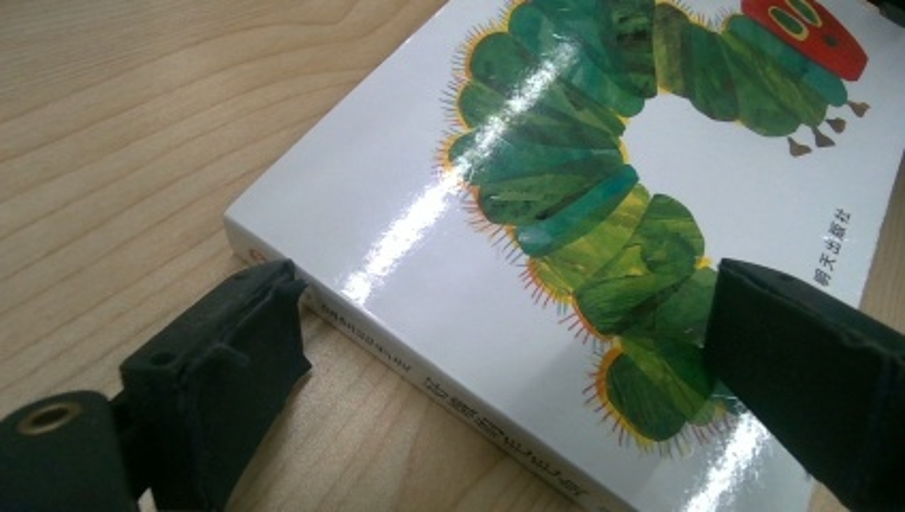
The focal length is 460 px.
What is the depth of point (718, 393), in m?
0.089
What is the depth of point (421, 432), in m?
0.097
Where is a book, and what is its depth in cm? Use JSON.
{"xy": [583, 146], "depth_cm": 10.7}
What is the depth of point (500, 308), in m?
0.093
